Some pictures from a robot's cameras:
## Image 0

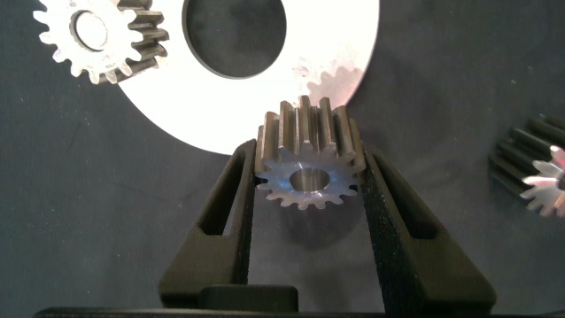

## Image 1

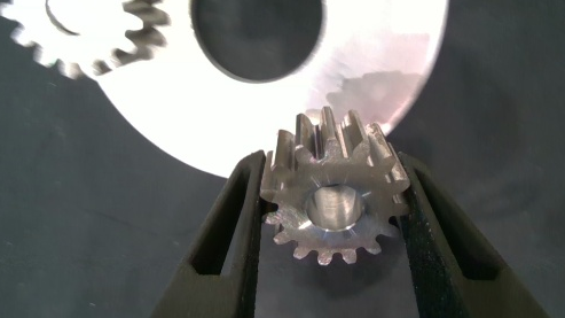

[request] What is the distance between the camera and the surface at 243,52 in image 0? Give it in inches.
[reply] The depth is 5.9 in.
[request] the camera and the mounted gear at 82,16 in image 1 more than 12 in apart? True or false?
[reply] False.
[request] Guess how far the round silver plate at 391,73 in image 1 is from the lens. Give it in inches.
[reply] It's 5.8 in away.
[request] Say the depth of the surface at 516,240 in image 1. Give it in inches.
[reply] Close to 7.2 in.
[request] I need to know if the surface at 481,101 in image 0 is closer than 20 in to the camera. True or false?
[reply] True.
